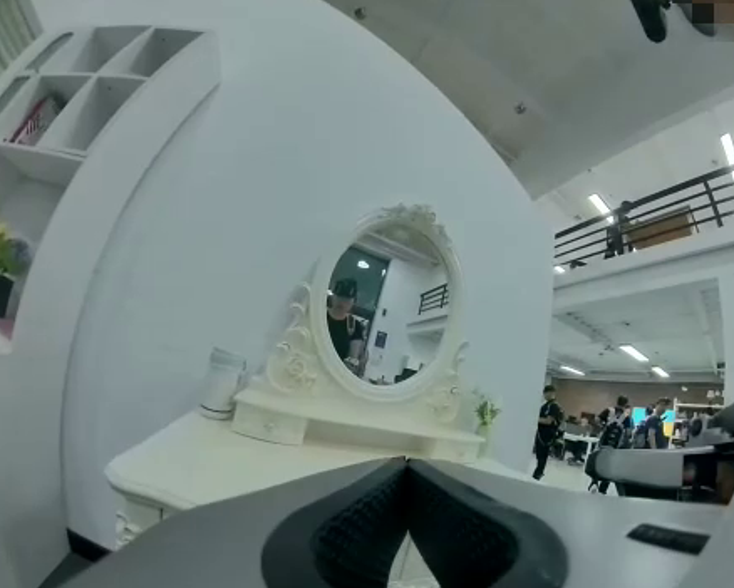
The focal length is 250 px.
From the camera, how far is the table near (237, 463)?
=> 396 millimetres.
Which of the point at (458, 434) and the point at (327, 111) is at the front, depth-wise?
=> The point at (458, 434).
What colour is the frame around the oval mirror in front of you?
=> Creamy white
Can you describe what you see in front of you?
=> A pale dressing table with an ornate oval mirror stands against a white wall, with shelves on the left and several people in a large workspace with a railed upper level on the right.
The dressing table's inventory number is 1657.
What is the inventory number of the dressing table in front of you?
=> 1657
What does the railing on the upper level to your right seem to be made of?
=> It seems to be made of dark-painted metal.
